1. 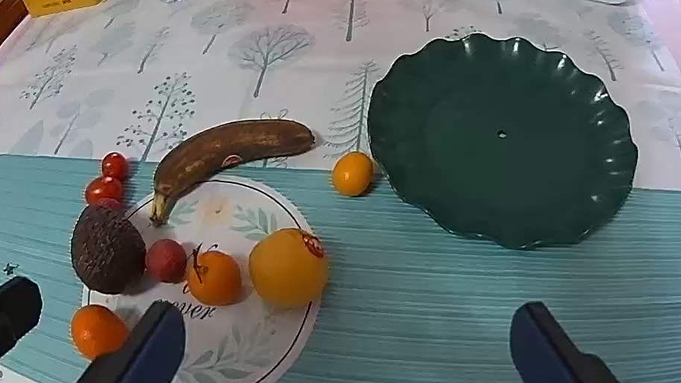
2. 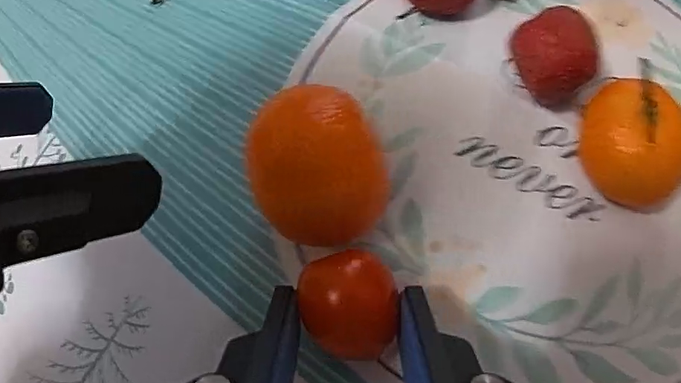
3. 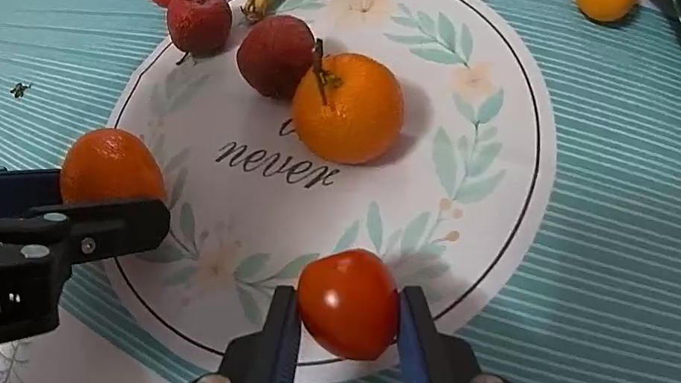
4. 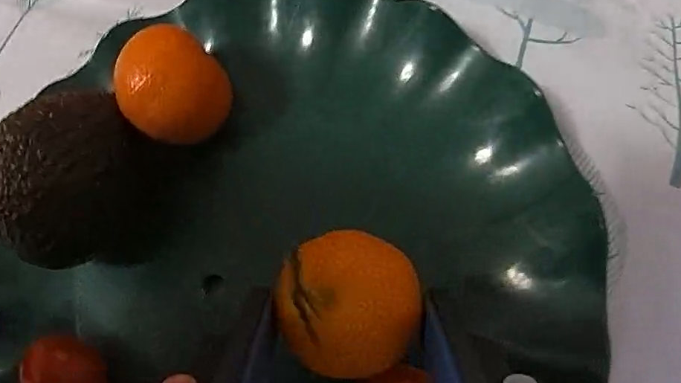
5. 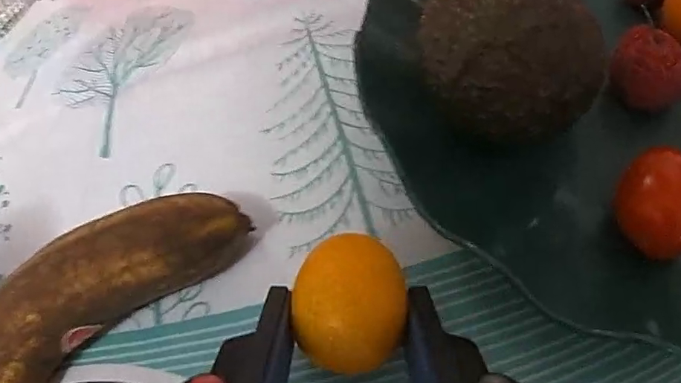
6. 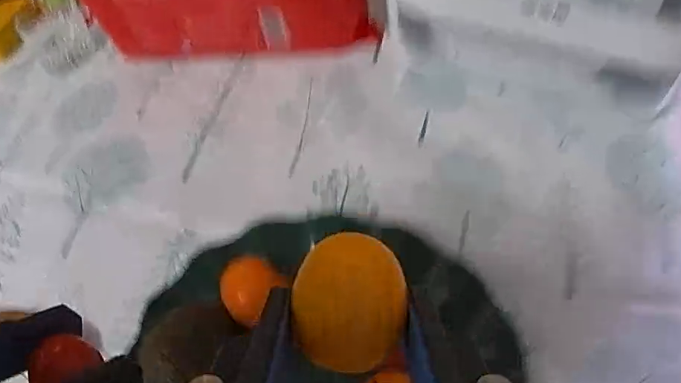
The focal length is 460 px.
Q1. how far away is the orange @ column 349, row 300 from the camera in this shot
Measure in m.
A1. 0.105 metres

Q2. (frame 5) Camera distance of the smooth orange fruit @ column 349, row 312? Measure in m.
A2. 0.103 metres

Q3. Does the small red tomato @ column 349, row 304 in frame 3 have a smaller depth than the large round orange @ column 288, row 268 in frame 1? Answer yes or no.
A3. yes

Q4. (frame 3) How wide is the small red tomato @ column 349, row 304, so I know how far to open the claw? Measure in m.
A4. 0.025 metres

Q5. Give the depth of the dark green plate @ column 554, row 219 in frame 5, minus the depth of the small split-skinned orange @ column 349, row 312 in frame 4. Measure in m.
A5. 0.026 metres

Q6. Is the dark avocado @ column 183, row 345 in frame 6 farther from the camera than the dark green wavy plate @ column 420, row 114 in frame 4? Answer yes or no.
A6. yes

